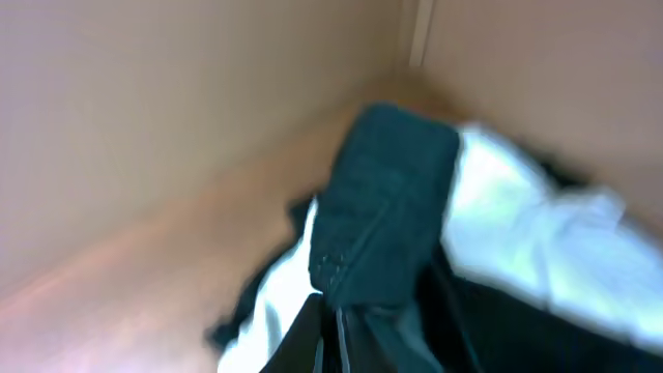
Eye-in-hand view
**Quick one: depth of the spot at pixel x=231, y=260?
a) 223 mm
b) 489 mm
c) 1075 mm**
b

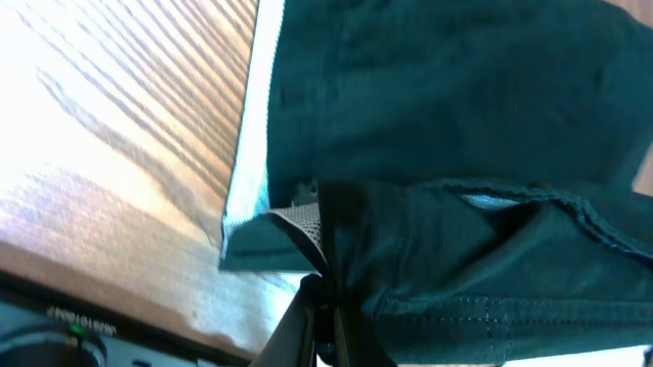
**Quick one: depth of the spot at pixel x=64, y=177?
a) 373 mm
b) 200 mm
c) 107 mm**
b

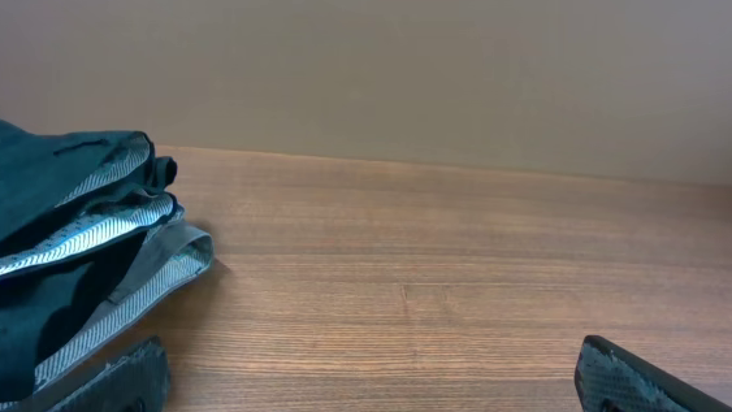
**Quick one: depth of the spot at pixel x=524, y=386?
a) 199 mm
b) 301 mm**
b

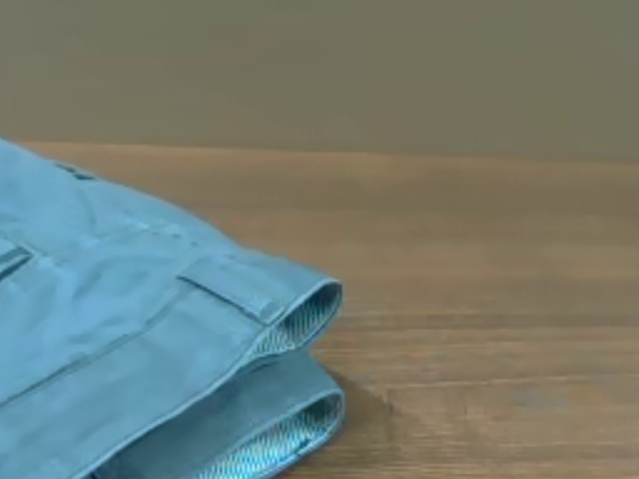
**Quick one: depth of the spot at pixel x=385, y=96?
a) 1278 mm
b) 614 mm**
b

